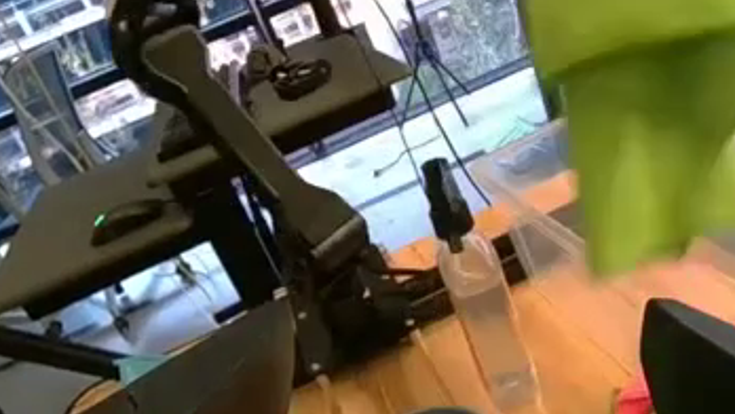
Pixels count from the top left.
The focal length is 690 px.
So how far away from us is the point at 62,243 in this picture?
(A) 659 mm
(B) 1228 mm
(B)
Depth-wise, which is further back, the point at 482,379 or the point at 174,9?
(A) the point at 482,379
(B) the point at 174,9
(B)
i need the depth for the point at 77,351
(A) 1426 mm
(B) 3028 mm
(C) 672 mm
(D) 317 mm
(C)
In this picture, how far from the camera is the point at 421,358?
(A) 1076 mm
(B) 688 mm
(B)
